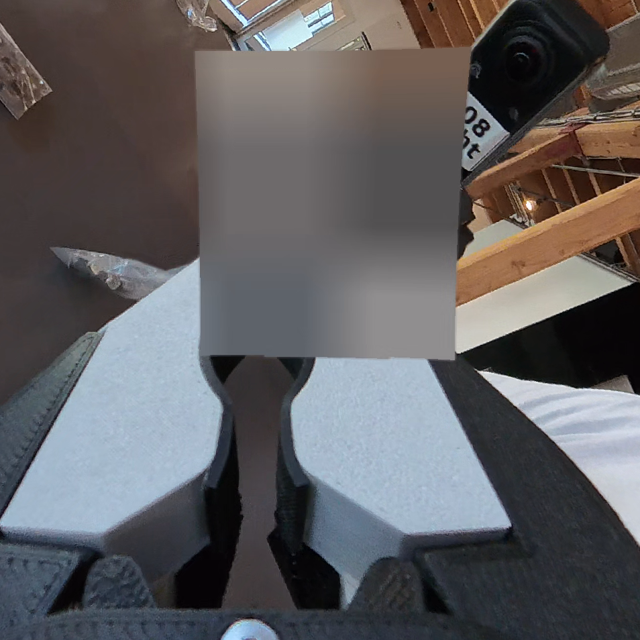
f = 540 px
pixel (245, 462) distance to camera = 23.4 cm
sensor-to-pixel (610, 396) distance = 38.9 cm
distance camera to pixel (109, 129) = 23.6 cm
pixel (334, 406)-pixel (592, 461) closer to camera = Pixel (334, 406)
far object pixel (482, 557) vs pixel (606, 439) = Pixel (606, 439)
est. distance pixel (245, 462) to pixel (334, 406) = 16.2 cm
